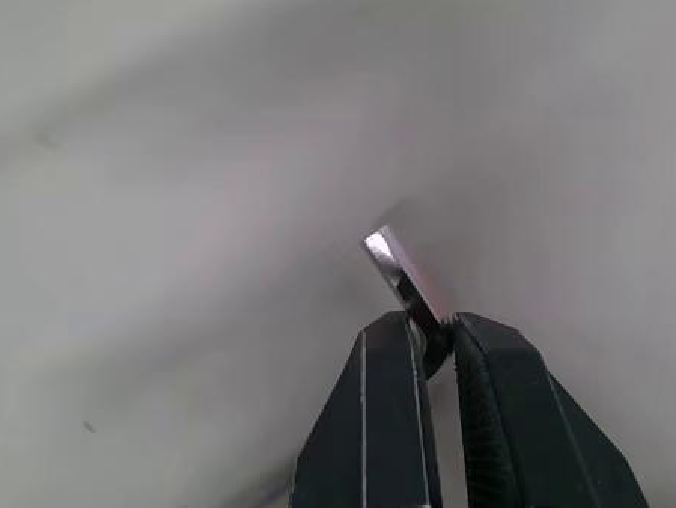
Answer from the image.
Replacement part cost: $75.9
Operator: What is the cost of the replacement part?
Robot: The replacement part costs $75.9.
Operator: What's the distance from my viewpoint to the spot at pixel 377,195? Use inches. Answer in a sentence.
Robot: The distance from the camera to the spot at pixel 377,195 comes out to 4.1 in.
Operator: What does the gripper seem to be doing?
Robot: Holding a small shiny metal object
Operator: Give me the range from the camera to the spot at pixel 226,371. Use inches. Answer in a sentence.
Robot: In camera coordinates, the spot at pixel 226,371 has a depth of 3.9 in.
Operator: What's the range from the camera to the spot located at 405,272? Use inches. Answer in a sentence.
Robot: In this image, the depth of the spot located at 405,272 is roughly 3.9 in.
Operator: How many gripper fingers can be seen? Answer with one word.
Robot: Two
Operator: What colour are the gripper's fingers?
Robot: The gripper's fingers are black.
